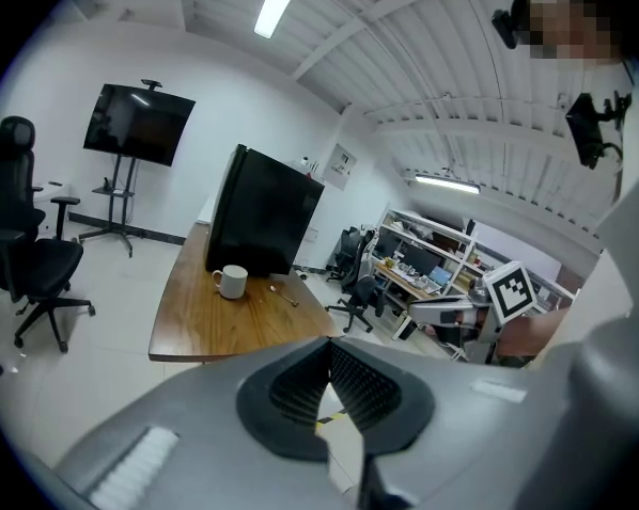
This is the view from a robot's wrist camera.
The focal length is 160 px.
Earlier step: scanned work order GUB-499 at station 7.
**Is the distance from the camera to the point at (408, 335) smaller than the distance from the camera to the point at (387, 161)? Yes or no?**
yes

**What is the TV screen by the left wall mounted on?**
It is mounted on a black stand with wheels.

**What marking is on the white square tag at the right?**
It has a black and white blocky marker pattern.

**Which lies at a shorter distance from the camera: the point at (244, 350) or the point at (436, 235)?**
the point at (244, 350)

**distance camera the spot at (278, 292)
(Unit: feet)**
roughly 2.2 ft

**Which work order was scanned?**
Work order GUB-499

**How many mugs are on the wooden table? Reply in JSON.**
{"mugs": 1}

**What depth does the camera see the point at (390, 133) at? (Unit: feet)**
roughly 7.0 ft

